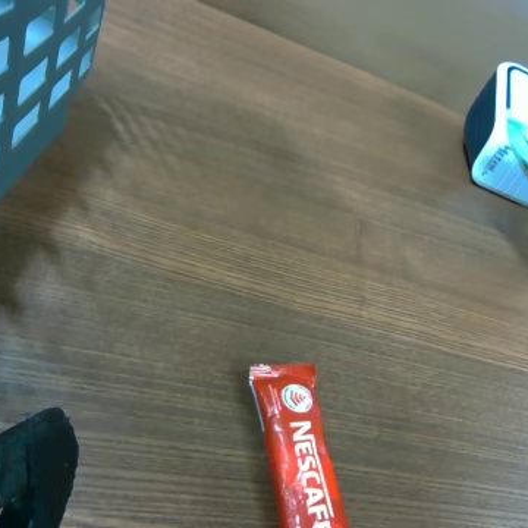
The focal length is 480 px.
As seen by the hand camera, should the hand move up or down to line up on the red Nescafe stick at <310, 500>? Down.
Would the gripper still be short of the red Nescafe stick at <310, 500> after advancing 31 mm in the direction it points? Yep.
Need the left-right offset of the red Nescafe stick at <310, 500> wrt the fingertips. Left: 4 mm.
